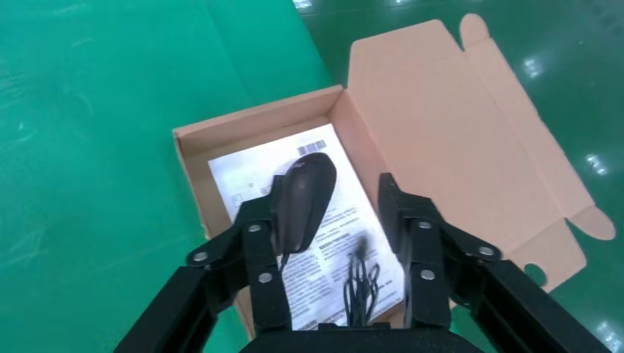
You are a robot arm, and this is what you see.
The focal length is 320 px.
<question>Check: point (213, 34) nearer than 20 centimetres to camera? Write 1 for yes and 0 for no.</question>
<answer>0</answer>
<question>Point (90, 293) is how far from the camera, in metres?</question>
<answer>approx. 0.263 metres</answer>
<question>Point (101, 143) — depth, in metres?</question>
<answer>approx. 0.306 metres</answer>
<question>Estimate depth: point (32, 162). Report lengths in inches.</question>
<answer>approx. 11.1 inches</answer>
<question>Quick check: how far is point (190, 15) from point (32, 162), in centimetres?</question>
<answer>approx. 23.6 centimetres</answer>
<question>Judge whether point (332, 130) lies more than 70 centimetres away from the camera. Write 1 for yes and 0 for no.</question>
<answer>0</answer>
